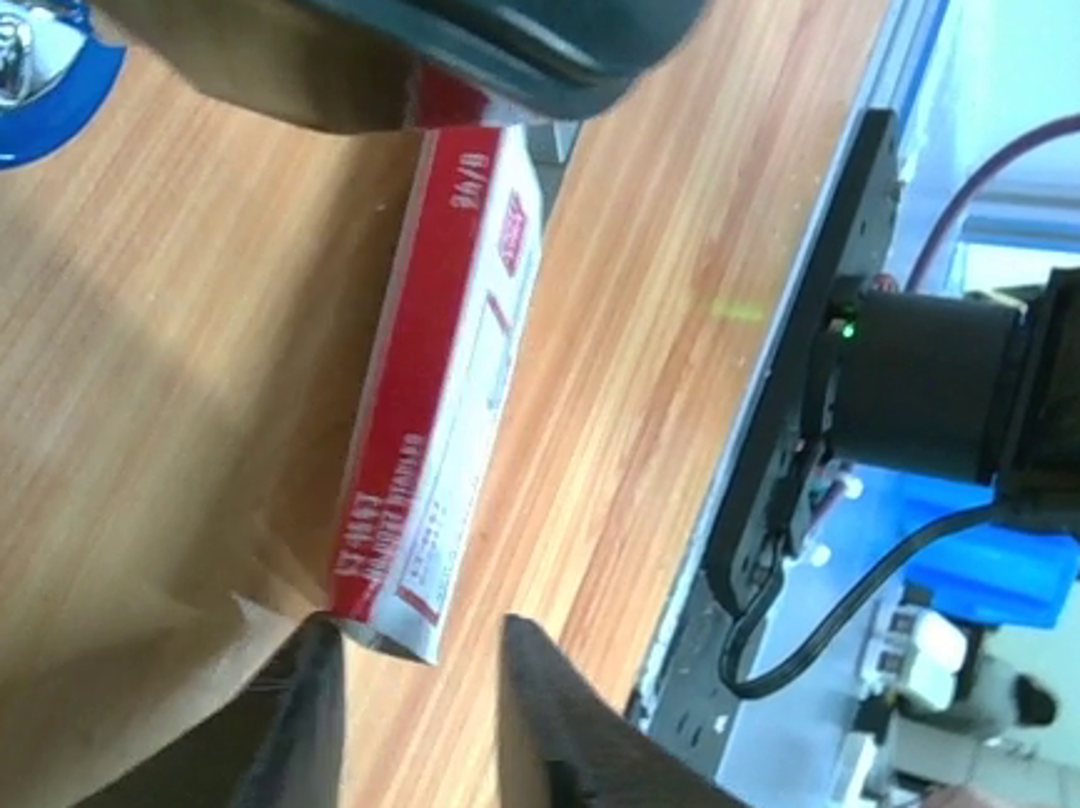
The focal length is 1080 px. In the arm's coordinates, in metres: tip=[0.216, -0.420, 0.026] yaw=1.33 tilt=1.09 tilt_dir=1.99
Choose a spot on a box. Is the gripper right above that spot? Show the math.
Box: pixel (472, 233)
Where the gripper would land: (409, 630)
Gap right in the image ≈ 0.012 m
Gap up in the image ≈ 0.052 m
Image right, in the arm's axes = (cos(yaw), sin(yaw)) = (cos(1.33), sin(1.33)) = (0.238, 0.971)
Image up, in the arm's axes = (-sin(yaw), cos(yaw)) = (-0.971, 0.238)
Move = gap right × image right + gap up × image up = 0.012 × (0.238, 0.971) + 0.052 × (-0.971, 0.238) = (-0.048, 0.024) m
Goal = tip + move = (0.216, -0.420) + (-0.048, 0.024) = (0.168, -0.396) m
Length of the move = √((-0.048)² + 0.024²) = 0.054 m
Lined up (within 0.02 m)? 0.054 ≥ 0.02, so no
